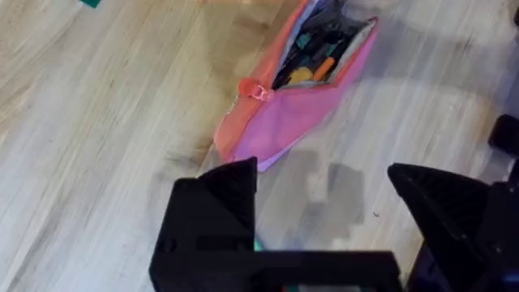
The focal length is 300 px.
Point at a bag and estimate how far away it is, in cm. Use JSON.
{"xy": [272, 116], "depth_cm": 28.4}
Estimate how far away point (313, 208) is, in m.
0.36
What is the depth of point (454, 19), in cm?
39.6
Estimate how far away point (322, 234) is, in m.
0.36
